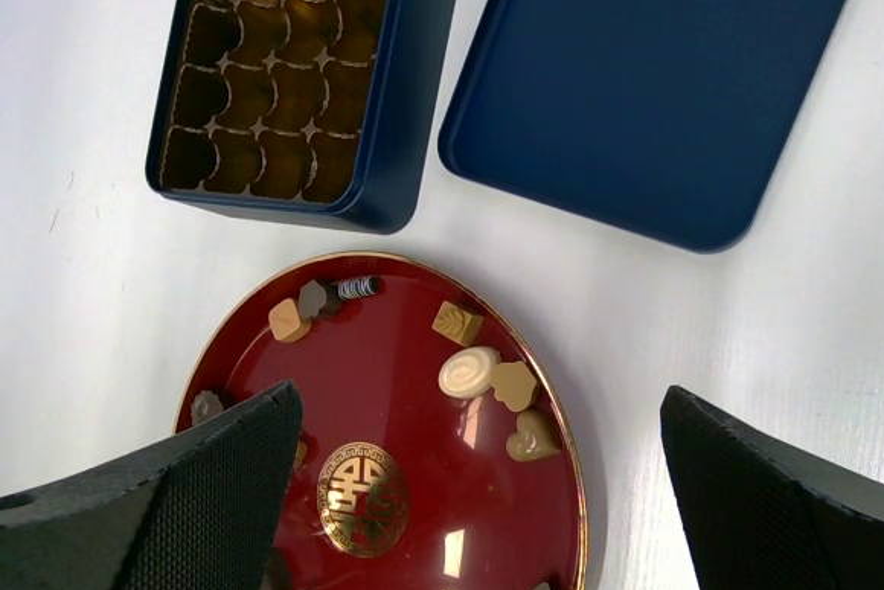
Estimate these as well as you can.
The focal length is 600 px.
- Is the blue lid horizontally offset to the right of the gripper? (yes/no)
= Yes.
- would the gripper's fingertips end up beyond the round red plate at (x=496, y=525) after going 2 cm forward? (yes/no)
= No.
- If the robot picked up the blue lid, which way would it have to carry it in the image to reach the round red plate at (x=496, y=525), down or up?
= down
